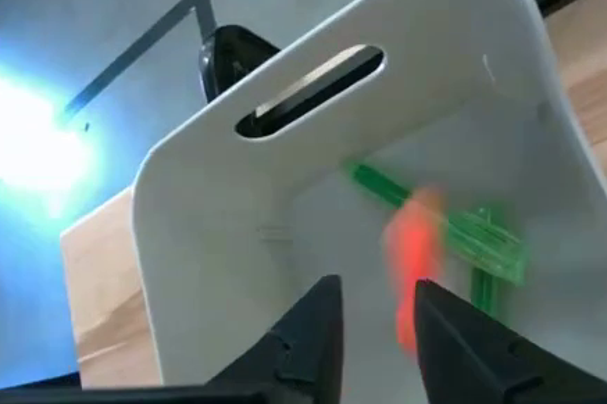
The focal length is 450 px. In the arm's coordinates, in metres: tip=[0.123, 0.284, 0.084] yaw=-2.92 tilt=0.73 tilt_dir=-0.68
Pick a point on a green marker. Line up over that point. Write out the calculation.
Green marker: pixel (477, 238)
Going straight down, the gripper lands at: (460, 301)
Offset right in the image ≈ 0.008 m
Offset up in the image ≈ 0.024 m
Image right, in the arm's axes = (cos(yaw), sin(yaw)) = (cos(-2.92), sin(-2.92)) = (-0.976, -0.220)
Image up, in the arm's axes = (-sin(yaw), cos(yaw)) = (0.220, -0.976)
Move = offset right · image right + offset up · image up = 0.008 · (-0.976, -0.220) + 0.024 · (0.220, -0.976) = (-0.003, -0.025) m
Goal = tip + move = (0.123, 0.284) + (-0.003, -0.025) = (0.120, 0.259) m
Length of the move = √((-0.003)² + (-0.025)²) = 0.025 m
Already lined up (within 0.02 m)? 0.025 ≥ 0.02, so no
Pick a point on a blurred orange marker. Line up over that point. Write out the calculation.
Blurred orange marker: pixel (414, 256)
Going straight down, the gripper lands at: (460, 301)
Offset right in the image ≈ -0.017 m
Offset up in the image ≈ 0.018 m
Image right, in the arm's axes = (cos(yaw), sin(yaw)) = (cos(-2.92), sin(-2.92)) = (-0.976, -0.220)
Image up, in the arm's axes = (-sin(yaw), cos(yaw)) = (0.220, -0.976)
Move = offset right · image right + offset up · image up = -0.017 · (-0.976, -0.220) + 0.018 · (0.220, -0.976) = (0.021, -0.014) m
Goal = tip + move = (0.123, 0.284) + (0.021, -0.014) = (0.144, 0.270) m
Length of the move = √(0.021² + (-0.014)²) = 0.025 m
Already lined up (within 0.02 m)? 0.025 ≥ 0.02, so no
